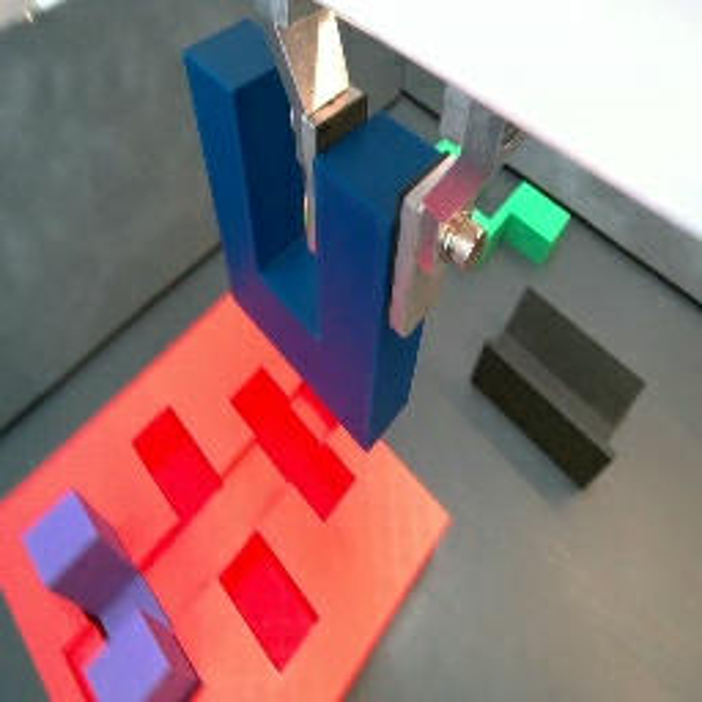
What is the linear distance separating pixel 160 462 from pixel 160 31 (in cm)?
31.3

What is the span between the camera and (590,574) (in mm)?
335

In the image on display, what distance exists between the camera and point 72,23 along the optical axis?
378 mm

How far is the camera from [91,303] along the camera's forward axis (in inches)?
15.75

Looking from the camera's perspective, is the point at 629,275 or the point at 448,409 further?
the point at 629,275

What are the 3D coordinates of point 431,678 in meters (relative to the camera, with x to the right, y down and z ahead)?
(0.063, 0.173, 0.302)

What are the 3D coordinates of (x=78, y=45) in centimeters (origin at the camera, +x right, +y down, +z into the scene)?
(-23.7, -20.8, 38.2)

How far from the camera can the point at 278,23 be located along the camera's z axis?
0.384 feet

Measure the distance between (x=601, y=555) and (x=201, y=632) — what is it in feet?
1.003

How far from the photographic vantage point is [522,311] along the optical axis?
1.366ft

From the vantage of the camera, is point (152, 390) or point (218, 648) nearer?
point (218, 648)

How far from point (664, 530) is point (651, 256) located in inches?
9.22

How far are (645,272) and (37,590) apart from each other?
0.598 meters

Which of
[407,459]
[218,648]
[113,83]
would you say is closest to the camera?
[218,648]

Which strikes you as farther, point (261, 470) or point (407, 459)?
point (407, 459)

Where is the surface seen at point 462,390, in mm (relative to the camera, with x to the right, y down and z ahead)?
(112, 26, 404)

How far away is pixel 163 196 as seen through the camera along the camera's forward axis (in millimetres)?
430

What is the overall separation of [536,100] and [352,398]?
0.125 m

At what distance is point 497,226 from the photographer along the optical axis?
0.458 m

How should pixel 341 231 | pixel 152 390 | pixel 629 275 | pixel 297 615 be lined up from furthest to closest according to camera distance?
1. pixel 629 275
2. pixel 152 390
3. pixel 297 615
4. pixel 341 231

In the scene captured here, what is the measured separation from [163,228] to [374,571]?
0.323 m

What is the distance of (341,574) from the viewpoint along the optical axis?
28.0 centimetres

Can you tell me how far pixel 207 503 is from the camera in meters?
0.340
